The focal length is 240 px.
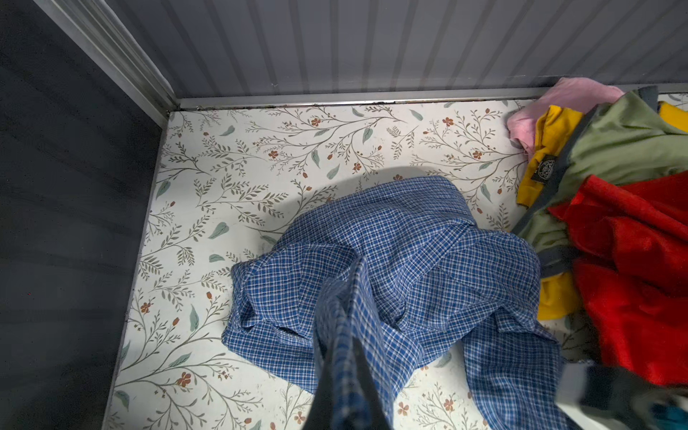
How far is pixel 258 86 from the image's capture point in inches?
17.79

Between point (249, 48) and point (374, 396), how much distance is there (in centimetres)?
46.4

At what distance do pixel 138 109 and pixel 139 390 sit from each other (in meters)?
0.402

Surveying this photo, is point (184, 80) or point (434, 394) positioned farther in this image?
point (184, 80)

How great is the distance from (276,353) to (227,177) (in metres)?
0.259

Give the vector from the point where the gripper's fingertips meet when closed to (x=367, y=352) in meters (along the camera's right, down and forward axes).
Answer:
(0.011, 0.006, 0.012)

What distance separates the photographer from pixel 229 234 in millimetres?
362

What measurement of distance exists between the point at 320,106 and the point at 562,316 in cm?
47.5

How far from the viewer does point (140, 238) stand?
1.289 feet

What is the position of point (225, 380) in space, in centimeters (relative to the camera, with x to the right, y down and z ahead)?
(-15.1, 19.6, 30.6)

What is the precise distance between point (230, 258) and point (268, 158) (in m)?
0.162

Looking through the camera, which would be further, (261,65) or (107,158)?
(261,65)

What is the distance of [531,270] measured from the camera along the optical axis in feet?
0.912

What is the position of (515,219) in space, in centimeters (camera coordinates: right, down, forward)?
(26.9, 0.6, 37.9)

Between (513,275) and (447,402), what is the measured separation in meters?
0.170

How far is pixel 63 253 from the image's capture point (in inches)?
11.34

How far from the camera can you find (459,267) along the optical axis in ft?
0.908

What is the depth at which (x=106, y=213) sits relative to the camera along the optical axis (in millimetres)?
344

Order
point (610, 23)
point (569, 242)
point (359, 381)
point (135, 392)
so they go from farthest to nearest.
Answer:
point (610, 23) > point (569, 242) > point (135, 392) > point (359, 381)

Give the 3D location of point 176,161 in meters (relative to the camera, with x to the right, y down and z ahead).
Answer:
(-0.276, -0.083, 0.397)

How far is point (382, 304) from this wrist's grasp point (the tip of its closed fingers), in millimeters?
185

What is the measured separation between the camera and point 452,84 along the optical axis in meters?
0.473

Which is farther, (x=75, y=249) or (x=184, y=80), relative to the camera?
(x=184, y=80)

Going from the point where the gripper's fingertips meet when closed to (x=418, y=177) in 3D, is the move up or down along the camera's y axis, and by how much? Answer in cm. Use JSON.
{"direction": "up", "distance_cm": 10.0}

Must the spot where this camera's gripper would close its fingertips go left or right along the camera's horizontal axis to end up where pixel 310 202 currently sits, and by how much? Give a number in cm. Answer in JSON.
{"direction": "left", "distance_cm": 5.2}

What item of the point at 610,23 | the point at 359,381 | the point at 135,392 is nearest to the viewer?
the point at 359,381

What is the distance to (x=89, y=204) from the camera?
321 millimetres
